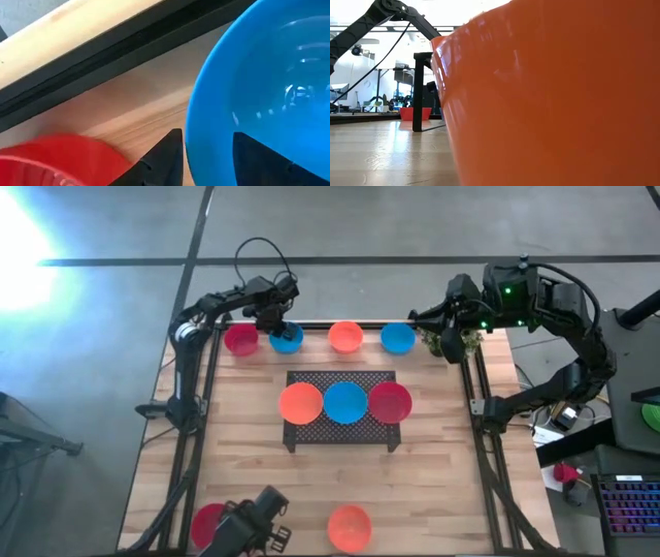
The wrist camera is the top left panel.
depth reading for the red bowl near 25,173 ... 172 mm
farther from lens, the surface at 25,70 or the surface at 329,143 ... the surface at 25,70
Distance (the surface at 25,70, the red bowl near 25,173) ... 77 mm
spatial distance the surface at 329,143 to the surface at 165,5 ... 103 mm
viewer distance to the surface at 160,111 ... 142 mm
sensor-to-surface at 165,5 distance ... 111 mm
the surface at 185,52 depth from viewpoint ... 129 mm
